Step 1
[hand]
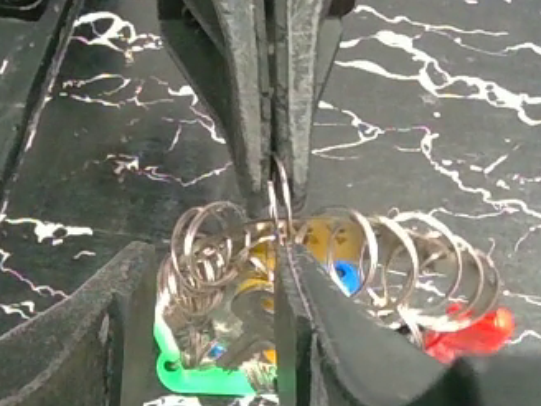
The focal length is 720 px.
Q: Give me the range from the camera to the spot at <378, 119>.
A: 0.383 m.
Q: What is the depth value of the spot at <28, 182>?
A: 0.345 m.
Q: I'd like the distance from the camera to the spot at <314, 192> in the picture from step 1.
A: 0.355 m.
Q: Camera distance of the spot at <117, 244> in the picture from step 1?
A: 0.331 m.
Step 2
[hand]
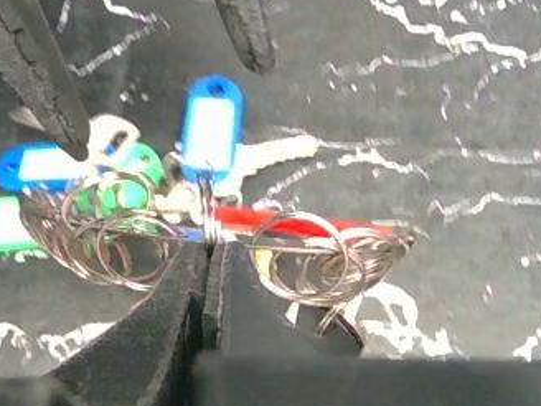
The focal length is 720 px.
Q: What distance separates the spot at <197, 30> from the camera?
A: 0.299 m.
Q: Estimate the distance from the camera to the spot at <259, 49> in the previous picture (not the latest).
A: 0.161 m.
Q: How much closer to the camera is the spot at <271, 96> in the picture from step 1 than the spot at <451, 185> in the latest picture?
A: 0.117 m.
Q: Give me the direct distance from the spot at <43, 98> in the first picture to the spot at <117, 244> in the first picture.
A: 0.100 m.
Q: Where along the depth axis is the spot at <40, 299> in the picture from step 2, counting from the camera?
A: 0.266 m.
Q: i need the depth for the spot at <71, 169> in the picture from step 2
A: 0.269 m.
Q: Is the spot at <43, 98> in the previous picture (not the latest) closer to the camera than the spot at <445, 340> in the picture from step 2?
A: No.
